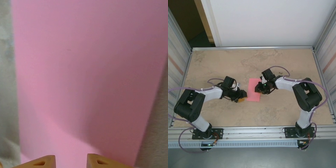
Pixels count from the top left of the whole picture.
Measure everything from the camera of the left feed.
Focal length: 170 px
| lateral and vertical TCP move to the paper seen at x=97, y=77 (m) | right by 0.014, then up by 0.043 |
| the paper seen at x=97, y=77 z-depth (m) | 0.091 |
